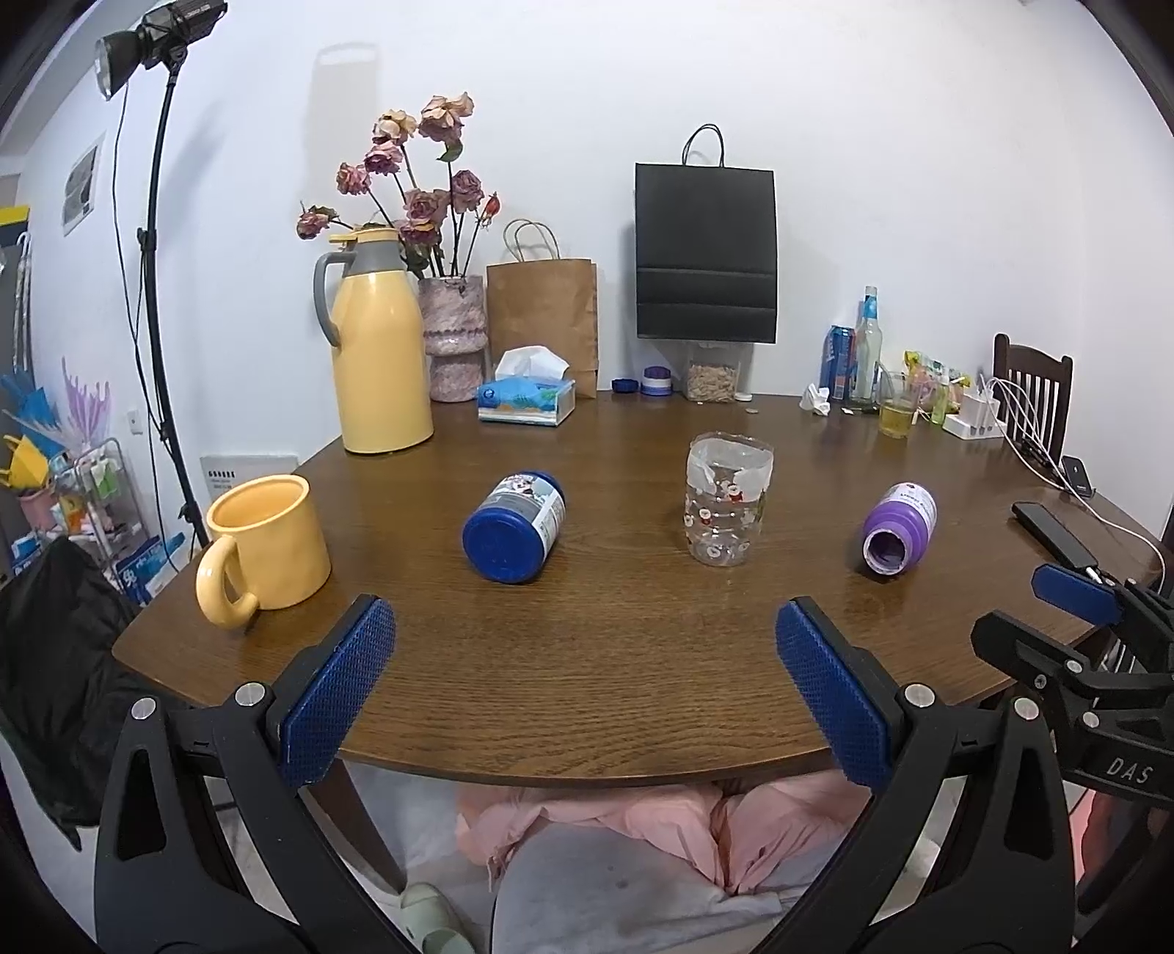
To set a block down between the yellow mug and the blue-capped bottle at pixel [513, 525] in the image, which side of the blue-capped bottle at pixel [513, 525] should it go on, right or left?
Options: left | right
=> left
Which would a tape measure from the camera show a bigger reading for, the blue-capped bottle at pixel [513, 525] or the yellow thermos?
Options: the blue-capped bottle | the yellow thermos
=> the yellow thermos
Should the photographer's focus distance for the yellow thermos be set farther or nearer compared with that for the yellow mug?
Options: farther | nearer
=> farther
Leave the rightmost of the two items and take the other. Which one gets taken, the yellow mug or the blue-capped bottle at pixel [513, 525]?
Options: the yellow mug | the blue-capped bottle
=> the yellow mug
If the photo is rotated 90 degrees clockwise, which ends up farther right: the yellow thermos or the blue-capped bottle at pixel [513, 525]?
Options: the blue-capped bottle | the yellow thermos
=> the yellow thermos
To push the yellow thermos off the farther of the photo's left and right edges, which side of it do I poke, right or left?
Options: left | right
=> left
